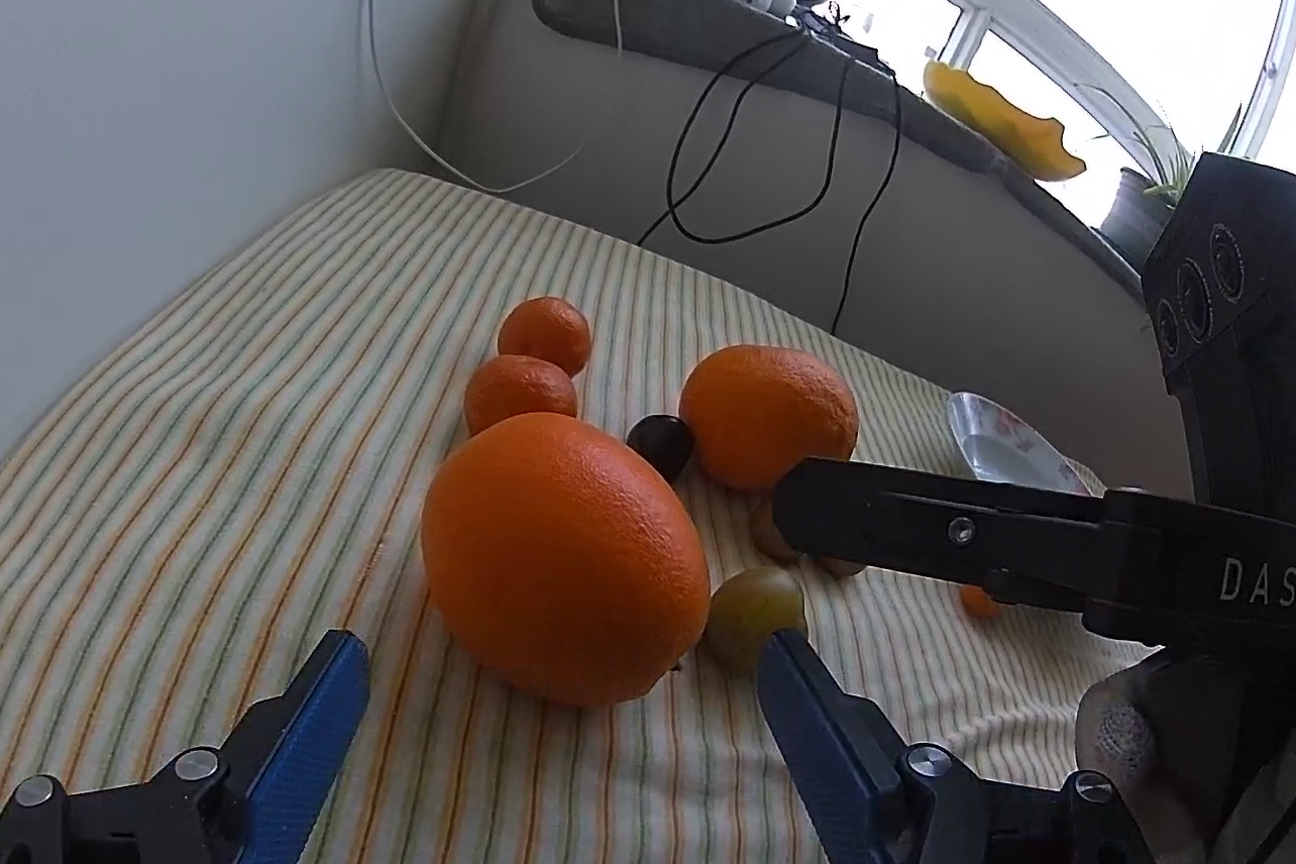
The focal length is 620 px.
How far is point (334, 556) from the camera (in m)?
0.168
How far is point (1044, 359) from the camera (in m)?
0.520
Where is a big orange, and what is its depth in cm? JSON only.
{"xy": [564, 554], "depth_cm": 12.9}
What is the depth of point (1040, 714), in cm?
19.9
